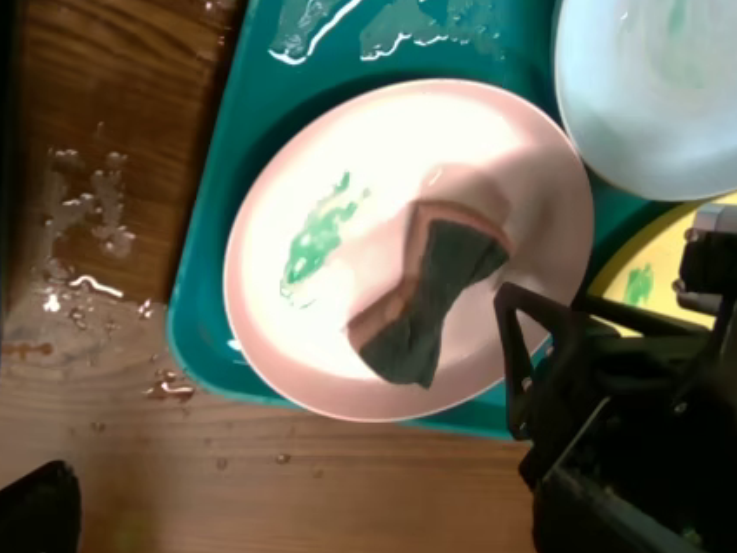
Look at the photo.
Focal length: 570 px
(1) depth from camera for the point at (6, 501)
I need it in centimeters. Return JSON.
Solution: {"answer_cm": 7.0}
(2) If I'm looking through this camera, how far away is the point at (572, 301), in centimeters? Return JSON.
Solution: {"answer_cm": 31.6}
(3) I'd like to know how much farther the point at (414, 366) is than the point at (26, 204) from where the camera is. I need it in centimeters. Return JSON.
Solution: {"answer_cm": 5.5}
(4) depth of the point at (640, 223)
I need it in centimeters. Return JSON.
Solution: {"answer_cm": 33.0}
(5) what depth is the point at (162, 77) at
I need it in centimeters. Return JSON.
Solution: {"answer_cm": 22.9}
